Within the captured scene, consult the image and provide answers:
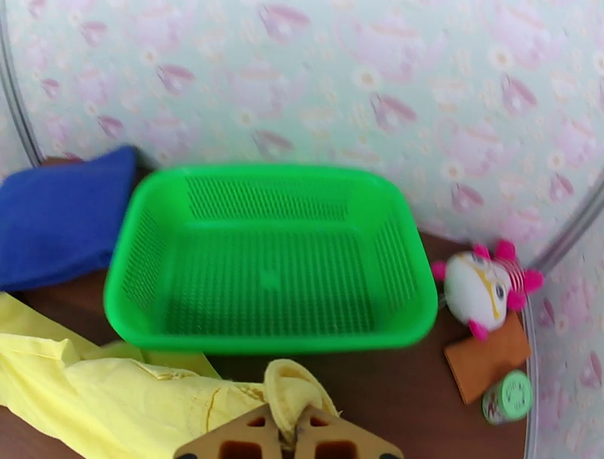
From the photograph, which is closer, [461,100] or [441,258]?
[461,100]

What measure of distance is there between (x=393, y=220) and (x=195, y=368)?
1.046 ft

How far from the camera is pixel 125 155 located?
0.45 m

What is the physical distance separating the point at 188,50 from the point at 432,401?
1.936 ft

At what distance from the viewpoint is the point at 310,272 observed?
44.0cm

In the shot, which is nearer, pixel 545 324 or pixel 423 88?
pixel 423 88

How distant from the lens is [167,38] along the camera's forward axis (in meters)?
0.35

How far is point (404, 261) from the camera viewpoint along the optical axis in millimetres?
385

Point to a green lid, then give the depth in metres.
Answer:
(510, 397), 0.311 metres

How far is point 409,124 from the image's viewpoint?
15.43 inches

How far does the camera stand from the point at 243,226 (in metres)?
0.47

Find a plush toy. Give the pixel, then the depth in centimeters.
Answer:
[483, 288], 37.4 centimeters

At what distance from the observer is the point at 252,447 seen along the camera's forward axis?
0.07 meters

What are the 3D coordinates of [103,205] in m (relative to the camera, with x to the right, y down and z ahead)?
(-0.278, -0.064, 0.392)

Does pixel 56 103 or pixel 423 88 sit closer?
pixel 423 88

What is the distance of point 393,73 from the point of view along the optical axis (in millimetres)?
340

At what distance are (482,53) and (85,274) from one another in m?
0.62

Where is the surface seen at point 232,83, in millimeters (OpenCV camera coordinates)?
(-92, -239, 404)

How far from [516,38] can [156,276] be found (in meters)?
0.56

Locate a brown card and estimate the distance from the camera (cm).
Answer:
(487,355), 38.2 cm
